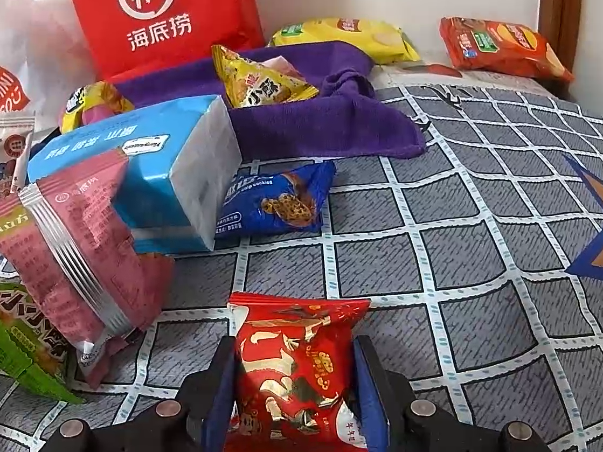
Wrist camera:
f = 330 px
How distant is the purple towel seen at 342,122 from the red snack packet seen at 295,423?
17.2 centimetres
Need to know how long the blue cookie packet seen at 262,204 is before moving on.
5.4 centimetres
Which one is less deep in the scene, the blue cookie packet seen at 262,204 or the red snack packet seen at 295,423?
the red snack packet
